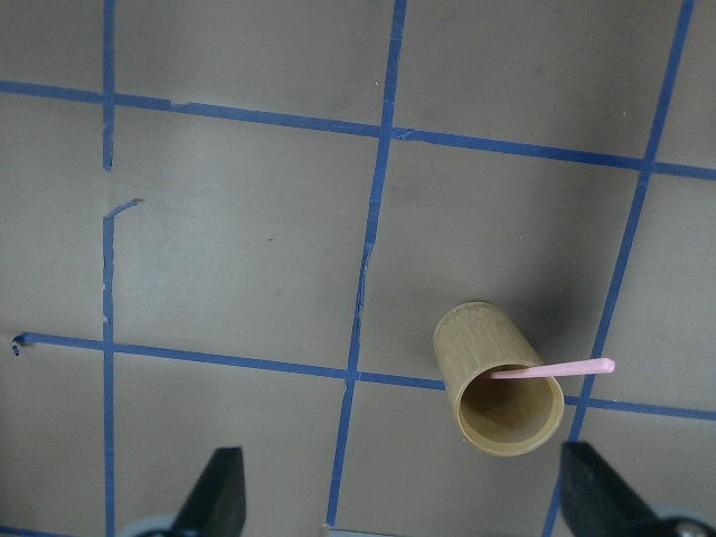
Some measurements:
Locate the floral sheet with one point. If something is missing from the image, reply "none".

none

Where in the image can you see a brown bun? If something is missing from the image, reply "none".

none

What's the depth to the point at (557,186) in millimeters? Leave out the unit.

473

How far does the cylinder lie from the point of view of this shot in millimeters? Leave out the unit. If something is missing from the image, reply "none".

488

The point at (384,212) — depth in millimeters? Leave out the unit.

481

